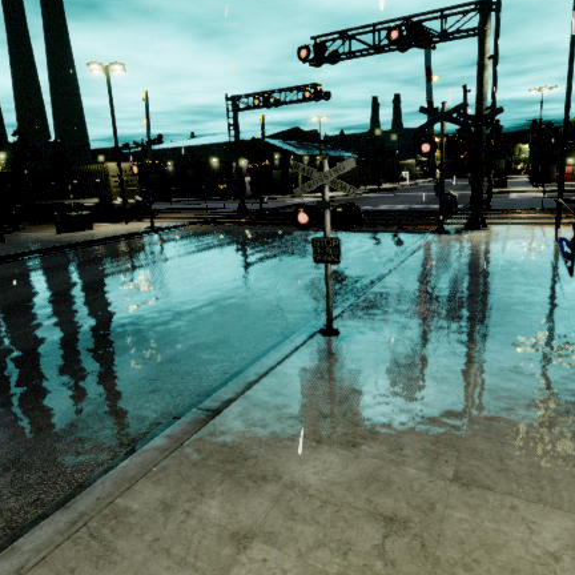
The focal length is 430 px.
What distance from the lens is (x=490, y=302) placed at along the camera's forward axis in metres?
8.35

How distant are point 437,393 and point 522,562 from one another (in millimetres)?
2272

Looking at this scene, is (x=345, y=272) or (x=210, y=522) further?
(x=345, y=272)

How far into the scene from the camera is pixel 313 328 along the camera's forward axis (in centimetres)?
742

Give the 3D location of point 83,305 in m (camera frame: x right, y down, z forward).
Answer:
(-5.07, 0.42, 10.60)

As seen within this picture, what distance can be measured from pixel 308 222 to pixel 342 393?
9.04 feet

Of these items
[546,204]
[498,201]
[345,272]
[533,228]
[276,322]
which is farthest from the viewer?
[498,201]

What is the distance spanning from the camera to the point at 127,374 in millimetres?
6675

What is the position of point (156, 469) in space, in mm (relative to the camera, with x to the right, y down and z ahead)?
(-1226, 1689, 4072)

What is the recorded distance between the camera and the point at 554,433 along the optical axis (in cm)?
429

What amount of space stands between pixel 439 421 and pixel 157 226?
22976 millimetres

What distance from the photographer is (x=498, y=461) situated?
12.9 ft

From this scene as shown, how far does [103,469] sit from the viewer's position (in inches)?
174

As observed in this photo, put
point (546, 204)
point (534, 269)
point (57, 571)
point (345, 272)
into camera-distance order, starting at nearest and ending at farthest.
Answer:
1. point (57, 571)
2. point (534, 269)
3. point (345, 272)
4. point (546, 204)

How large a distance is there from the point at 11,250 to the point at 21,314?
10746 mm

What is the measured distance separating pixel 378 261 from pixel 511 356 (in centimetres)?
813

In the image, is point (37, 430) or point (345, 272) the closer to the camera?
point (37, 430)

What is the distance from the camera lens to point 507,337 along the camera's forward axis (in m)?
6.66

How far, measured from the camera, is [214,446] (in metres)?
4.36

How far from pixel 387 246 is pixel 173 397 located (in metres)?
12.3

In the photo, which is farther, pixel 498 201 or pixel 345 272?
pixel 498 201

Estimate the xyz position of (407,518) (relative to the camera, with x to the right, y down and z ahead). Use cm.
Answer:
(93, 177, 336)

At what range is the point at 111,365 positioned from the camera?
705 cm
